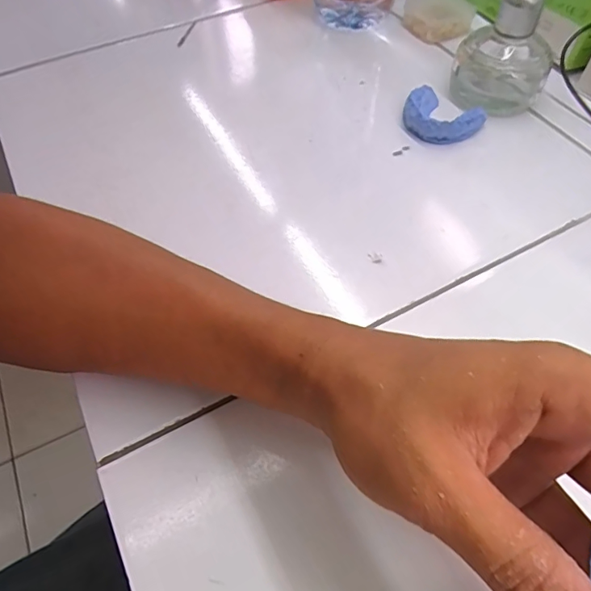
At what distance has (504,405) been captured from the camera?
0.507ft

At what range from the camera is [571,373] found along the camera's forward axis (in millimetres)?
148

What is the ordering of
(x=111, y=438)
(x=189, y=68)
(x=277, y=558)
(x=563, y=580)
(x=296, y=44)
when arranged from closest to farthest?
(x=563, y=580) < (x=277, y=558) < (x=111, y=438) < (x=296, y=44) < (x=189, y=68)

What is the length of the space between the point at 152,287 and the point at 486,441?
0.15m

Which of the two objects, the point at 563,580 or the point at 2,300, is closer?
the point at 563,580

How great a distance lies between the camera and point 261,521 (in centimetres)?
22.8

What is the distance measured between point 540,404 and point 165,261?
17.3 cm

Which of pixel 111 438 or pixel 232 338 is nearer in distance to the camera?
pixel 232 338

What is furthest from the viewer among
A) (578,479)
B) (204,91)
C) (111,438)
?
(204,91)

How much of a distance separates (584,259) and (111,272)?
286 millimetres

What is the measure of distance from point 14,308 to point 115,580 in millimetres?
303

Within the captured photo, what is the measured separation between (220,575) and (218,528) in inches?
0.76

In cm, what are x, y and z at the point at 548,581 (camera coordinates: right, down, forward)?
(7.2, 8.1, 13.4)

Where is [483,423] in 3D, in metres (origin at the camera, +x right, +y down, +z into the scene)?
(0.063, 0.043, 0.158)

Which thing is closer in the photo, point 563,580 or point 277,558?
point 563,580

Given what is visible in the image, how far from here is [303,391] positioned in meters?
0.20

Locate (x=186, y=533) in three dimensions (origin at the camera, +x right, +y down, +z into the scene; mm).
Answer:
(-51, 112, 223)

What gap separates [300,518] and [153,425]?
90 millimetres

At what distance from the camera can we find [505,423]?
0.513 feet

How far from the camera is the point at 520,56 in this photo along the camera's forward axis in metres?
0.38

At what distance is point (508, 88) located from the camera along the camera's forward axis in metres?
0.40

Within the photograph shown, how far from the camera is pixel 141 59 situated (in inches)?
21.57

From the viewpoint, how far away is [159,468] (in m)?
0.24
